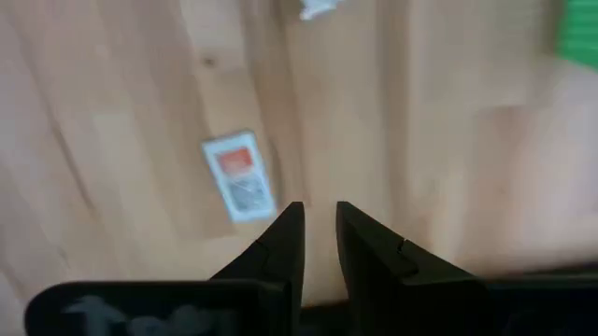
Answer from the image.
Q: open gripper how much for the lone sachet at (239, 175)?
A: ~0.035 metres
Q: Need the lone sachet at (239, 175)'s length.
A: ~0.065 metres
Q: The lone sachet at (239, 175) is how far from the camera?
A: ~0.209 metres
